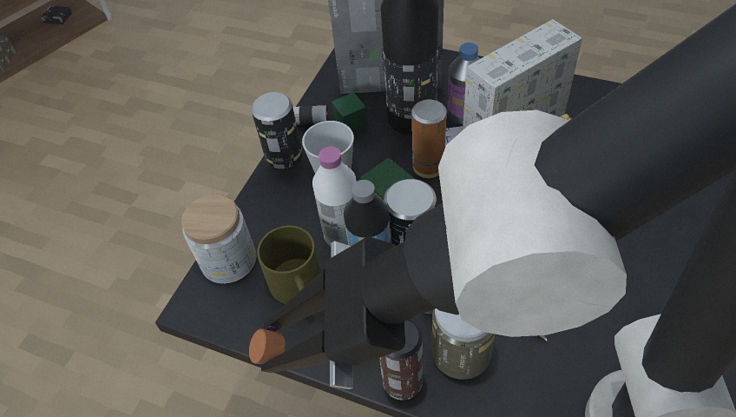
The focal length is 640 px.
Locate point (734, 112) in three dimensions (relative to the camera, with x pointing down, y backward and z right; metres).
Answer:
(-0.046, -0.309, 0.176)

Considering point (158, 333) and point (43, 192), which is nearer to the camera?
point (158, 333)

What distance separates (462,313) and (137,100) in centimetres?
203.6

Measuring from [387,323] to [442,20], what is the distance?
0.74m

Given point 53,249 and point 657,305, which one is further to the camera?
point 53,249

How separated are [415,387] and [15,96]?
78.88 inches

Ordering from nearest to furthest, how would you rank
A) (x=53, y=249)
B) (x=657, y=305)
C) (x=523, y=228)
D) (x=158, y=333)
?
(x=523, y=228)
(x=657, y=305)
(x=158, y=333)
(x=53, y=249)

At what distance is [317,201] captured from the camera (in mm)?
928

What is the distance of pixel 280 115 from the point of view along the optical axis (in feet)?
3.33

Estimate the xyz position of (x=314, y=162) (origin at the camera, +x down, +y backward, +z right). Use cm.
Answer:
(-7.3, -101.9, -8.4)

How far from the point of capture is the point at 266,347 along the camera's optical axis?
1.922 feet

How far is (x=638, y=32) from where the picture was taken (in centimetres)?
220.9

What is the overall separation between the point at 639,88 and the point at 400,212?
1.875 feet

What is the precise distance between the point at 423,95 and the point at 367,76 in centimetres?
15.5

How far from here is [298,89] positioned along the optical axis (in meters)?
2.15

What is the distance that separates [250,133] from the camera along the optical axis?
80.39 inches

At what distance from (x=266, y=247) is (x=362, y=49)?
1.358 ft

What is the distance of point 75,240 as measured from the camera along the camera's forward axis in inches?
71.99

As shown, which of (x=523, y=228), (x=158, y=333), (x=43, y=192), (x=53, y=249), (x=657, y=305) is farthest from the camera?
(x=43, y=192)

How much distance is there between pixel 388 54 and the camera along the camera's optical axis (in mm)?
1018

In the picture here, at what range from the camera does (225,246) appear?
0.90 meters

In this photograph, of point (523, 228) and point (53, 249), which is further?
point (53, 249)

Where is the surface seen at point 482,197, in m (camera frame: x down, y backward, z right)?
(-0.006, -0.356, 0.063)
